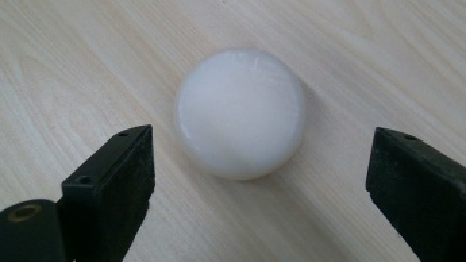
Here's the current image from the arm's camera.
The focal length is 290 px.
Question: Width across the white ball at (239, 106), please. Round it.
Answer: 6 centimeters

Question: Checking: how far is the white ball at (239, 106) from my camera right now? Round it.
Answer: That's 14 centimeters.

